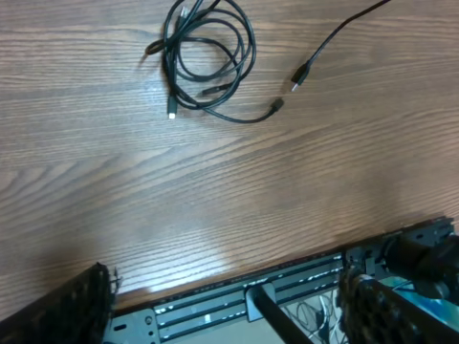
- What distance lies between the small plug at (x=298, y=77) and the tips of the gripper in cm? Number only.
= 42.8
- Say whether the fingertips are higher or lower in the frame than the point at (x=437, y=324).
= higher
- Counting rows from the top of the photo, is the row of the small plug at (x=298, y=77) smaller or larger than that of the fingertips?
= smaller
